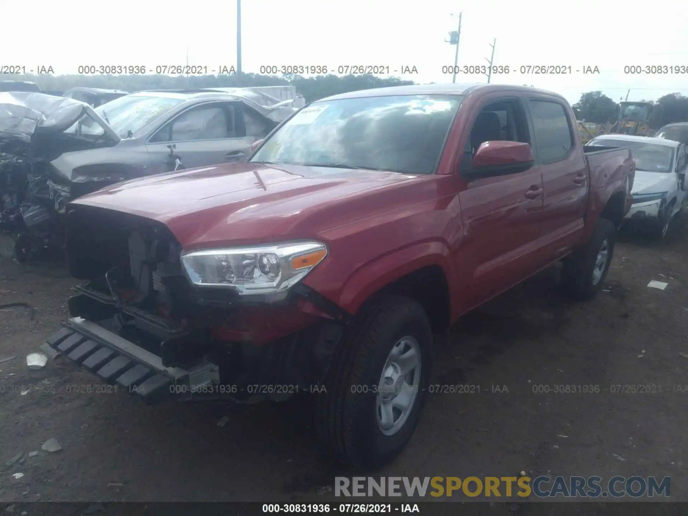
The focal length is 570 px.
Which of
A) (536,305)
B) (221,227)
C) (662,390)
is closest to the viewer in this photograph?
(221,227)

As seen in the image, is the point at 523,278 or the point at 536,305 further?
the point at 536,305

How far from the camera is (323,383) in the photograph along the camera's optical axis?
260 centimetres

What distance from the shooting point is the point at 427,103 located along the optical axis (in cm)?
374

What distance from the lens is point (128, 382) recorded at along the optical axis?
2.50m

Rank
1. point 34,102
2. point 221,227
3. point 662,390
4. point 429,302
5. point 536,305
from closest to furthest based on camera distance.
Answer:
1. point 221,227
2. point 429,302
3. point 662,390
4. point 536,305
5. point 34,102

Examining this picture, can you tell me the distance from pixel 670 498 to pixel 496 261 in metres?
1.59

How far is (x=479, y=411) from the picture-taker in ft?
11.8

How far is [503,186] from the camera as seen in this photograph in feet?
12.0

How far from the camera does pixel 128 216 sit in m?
2.62

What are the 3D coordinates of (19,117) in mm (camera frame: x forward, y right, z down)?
(7402, -4209, -1823)

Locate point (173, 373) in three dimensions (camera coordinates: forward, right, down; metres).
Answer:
(2.42, -0.72, 0.49)

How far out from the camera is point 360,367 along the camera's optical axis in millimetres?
2643

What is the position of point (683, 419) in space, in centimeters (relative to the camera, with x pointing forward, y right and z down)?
(360, 214, 102)

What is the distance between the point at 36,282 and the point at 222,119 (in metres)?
3.02

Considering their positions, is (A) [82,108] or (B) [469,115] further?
(A) [82,108]

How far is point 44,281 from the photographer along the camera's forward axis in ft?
18.5

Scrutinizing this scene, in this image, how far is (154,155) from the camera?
20.6 feet

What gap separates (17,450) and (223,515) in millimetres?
1277

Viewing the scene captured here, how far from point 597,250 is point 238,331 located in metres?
4.14

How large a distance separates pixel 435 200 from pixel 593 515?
5.70 feet

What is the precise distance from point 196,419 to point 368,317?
1.38 metres

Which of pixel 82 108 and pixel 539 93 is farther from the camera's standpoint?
pixel 82 108
